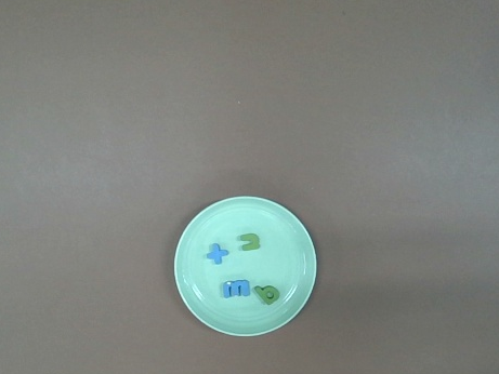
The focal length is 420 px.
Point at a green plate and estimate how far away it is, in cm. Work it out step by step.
Location: (245, 259)
Edge pixels: (174, 266), (315, 266)
Apparent span = 315 − 174 = 141 px
Actual span ≈ 19.9 cm
Distance from the camera = focal length × actual span ÷ apparent span = 420 × 19.9 ÷ 141 = 59.3 cm
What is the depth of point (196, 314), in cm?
60.0
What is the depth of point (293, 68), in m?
0.585
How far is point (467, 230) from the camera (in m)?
0.607
